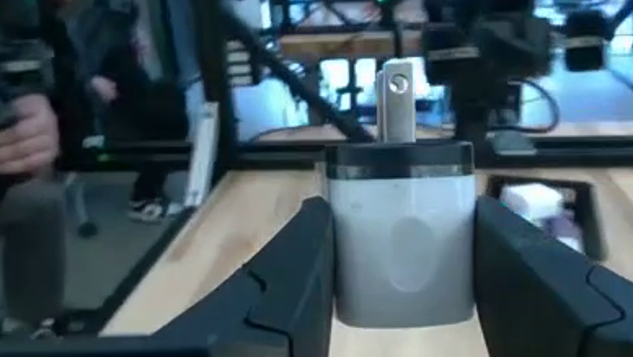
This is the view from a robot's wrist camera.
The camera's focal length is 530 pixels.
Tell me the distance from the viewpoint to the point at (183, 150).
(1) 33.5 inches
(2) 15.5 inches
(1) 33.5 inches
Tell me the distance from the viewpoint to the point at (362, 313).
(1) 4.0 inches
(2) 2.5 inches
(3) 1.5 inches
(1) 4.0 inches
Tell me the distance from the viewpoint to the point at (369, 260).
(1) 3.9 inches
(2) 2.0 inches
(1) 3.9 inches
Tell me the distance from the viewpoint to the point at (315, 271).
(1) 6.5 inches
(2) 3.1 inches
(2) 3.1 inches
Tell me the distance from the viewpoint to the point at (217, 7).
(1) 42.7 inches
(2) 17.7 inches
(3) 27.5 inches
(3) 27.5 inches
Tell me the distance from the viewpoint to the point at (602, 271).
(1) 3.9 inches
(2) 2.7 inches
(2) 2.7 inches
